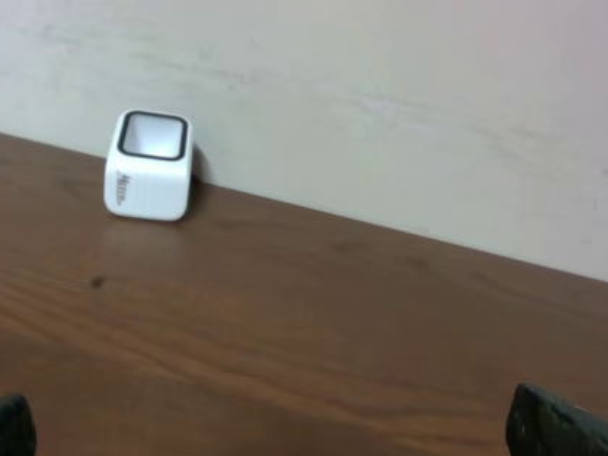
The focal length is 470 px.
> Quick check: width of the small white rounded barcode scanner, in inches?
3.4
